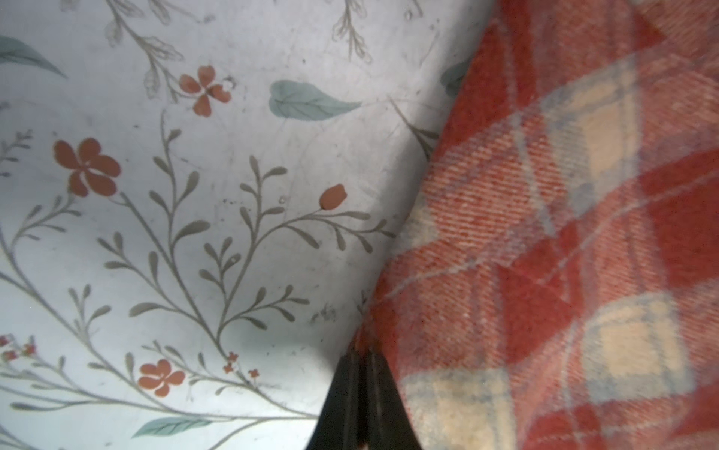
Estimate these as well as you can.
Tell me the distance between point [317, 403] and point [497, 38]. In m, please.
Roughly 0.152 meters.
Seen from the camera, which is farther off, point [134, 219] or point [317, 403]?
Point [317, 403], it's more distant.
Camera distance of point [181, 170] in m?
The camera is 0.088 meters from point [181, 170].
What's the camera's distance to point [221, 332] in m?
Estimated at 0.100 meters.
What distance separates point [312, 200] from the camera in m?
About 0.095 meters.
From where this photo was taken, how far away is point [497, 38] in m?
0.086 meters, roughly.
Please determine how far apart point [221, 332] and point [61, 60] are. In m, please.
Close to 0.098 meters.
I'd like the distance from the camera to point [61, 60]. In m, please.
Around 0.078 meters.
